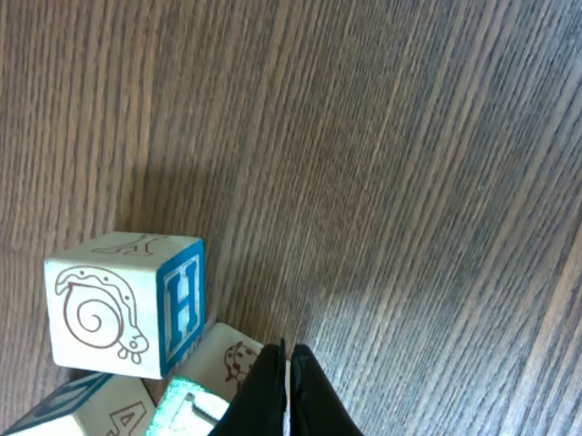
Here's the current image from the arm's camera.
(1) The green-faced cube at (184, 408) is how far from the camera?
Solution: 3.9 in.
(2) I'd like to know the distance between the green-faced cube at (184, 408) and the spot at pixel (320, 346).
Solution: 1.7 in.
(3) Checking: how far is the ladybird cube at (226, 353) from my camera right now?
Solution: 4.4 in.
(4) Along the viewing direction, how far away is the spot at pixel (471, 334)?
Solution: 4.4 in.
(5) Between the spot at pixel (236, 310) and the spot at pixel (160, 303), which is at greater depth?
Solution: The spot at pixel (236, 310).
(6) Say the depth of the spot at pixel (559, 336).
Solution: 4.3 in.
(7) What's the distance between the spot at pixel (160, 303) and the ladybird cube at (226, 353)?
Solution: 1.1 in.
